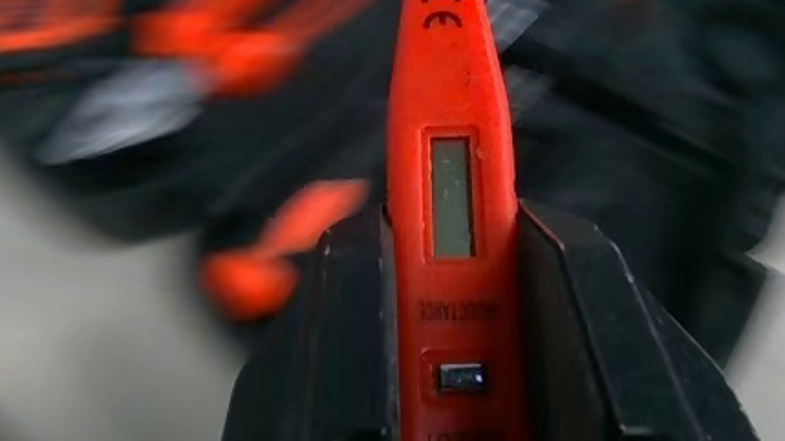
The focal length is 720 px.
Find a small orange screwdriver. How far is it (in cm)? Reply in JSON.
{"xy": [449, 169], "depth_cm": 9.1}
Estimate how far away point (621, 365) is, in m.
0.063
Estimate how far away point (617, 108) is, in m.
0.242
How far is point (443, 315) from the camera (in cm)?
8.4
